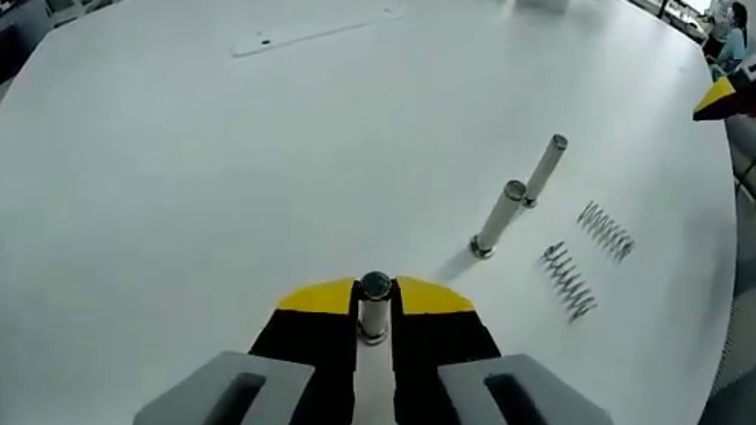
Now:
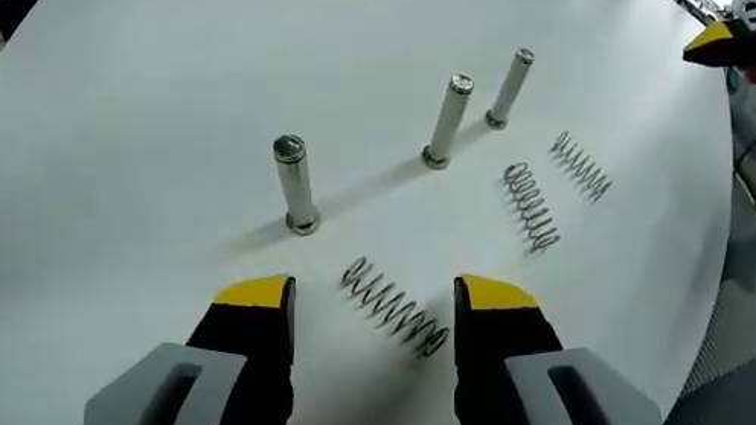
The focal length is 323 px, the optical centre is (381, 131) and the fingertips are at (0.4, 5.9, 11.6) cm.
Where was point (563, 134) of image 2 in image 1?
[589, 204]
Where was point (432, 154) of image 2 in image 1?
[480, 245]
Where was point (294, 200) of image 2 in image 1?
[371, 321]
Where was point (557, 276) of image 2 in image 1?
[594, 339]
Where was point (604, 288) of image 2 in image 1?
[634, 338]
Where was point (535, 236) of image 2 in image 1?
[575, 306]
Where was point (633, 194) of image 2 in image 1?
[652, 244]
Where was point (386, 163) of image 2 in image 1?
[435, 261]
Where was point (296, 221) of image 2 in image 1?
[367, 334]
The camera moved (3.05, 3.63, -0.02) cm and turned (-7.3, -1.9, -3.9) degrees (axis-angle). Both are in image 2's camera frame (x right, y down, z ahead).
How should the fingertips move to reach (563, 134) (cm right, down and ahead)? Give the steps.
In image 1: (589, 204)
Lens distortion: too large to triangulate
Estimated depth ~ 20.0 cm
Right of the camera ~ 12.7 cm
Down from the camera ~ 0.3 cm
Offset = (right, down, depth) - fingertips = (12.7, 0.3, 20.0) - (0.4, 5.9, 11.6) = (12.3, -5.6, 8.4) cm
Would closing now pinch that exact spot? no
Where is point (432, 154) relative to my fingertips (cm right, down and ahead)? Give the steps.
In image 1: (480, 245)
Lens distortion: too large to triangulate
Estimated depth ~ 18.2 cm
Right of the camera = (x - centre x) * depth / focal length = (432 - 381) * 18.2 / 323 = 2.9 cm
Down from the camera = (y - centre y) * depth / focal length = (154 - 131) * 18.2 / 323 = 1.3 cm
Offset = (right, down, depth) - fingertips = (2.9, 1.3, 18.2) - (0.4, 5.9, 11.6) = (2.5, -4.6, 6.6) cm
Would closing now pinch that exact spot? no
